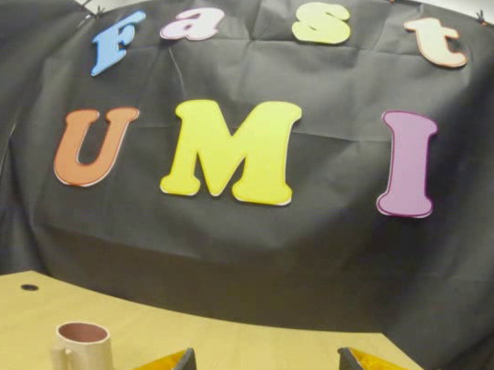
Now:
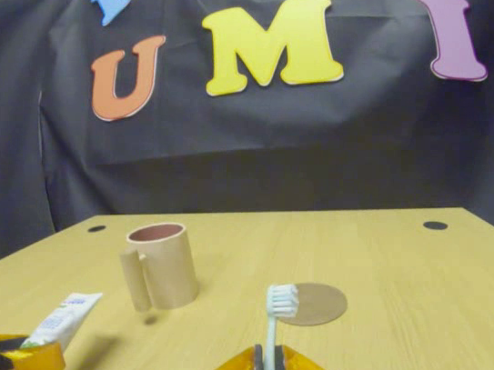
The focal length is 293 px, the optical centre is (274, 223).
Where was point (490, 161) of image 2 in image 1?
[416, 293]
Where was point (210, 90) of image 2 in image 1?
[163, 186]
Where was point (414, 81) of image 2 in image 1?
[357, 215]
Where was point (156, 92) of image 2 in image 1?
[114, 170]
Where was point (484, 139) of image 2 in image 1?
[414, 272]
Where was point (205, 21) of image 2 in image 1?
[179, 107]
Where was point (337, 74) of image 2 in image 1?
[285, 198]
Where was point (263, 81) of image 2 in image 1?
[214, 190]
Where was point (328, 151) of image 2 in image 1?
[259, 270]
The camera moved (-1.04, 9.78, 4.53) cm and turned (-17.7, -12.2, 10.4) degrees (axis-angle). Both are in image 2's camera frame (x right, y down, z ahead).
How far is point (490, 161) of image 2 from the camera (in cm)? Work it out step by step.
In image 1: (416, 293)
Lens distortion: too large to triangulate
Estimated depth ≈ 57.6 cm
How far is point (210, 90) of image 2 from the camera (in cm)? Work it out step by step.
In image 1: (163, 186)
Lens distortion: too large to triangulate
Estimated depth ≈ 71.1 cm
